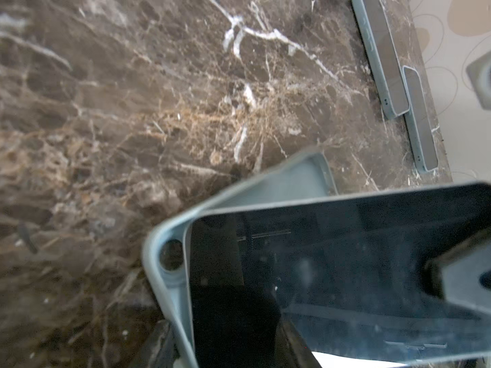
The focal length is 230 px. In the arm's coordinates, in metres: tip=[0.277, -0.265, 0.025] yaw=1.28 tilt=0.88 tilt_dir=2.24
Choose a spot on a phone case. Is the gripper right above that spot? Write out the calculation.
Phone case: at (161, 299)
Where the gripper would land: (216, 333)
Gap right in the image ≈ -0.020 m
Gap up in the image ≈ 0.013 m
Image right, in the arm's axes = (cos(yaw), sin(yaw)) = (cos(1.28), sin(1.28)) = (0.287, 0.958)
Image up, in the arm's axes = (-sin(yaw), cos(yaw)) = (-0.958, 0.287)
Move = gap right · image right + gap up · image up = -0.020 · (0.287, 0.958) + 0.013 · (-0.958, 0.287) = (-0.018, -0.015) m
Goal = tip + move = (0.277, -0.265) + (-0.018, -0.015) = (0.259, -0.280) m
Distance to move = √((-0.018)² + (-0.015)²) = 0.023 m
Lined up (within 0.02 m)? 0.023 ≥ 0.02, so no
